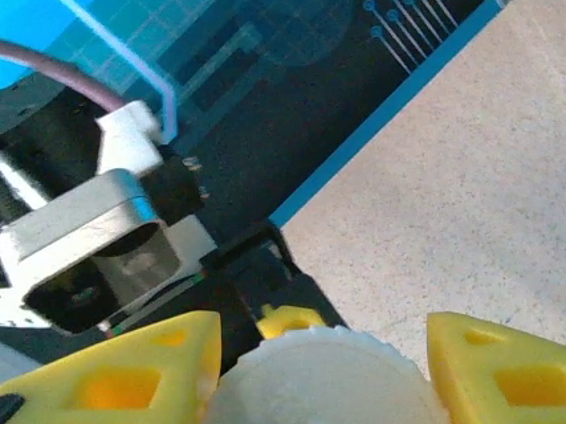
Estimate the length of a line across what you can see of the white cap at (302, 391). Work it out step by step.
Actual size ≈ 3.2 cm
Endpoints: (216, 391), (434, 391)
Size in pixels = 434 - 216 = 218 px
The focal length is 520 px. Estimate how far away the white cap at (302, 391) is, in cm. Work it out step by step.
Distance = focal length * actual size / size in pixels = 520 * 3.2 / 218 = 7.6 cm
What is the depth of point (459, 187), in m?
0.58
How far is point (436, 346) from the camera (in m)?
0.08
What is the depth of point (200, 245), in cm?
20.9
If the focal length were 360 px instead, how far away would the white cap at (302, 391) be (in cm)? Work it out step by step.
Distance = focal length * actual size / size in pixels = 360 * 3.2 / 218 = 5.3 cm
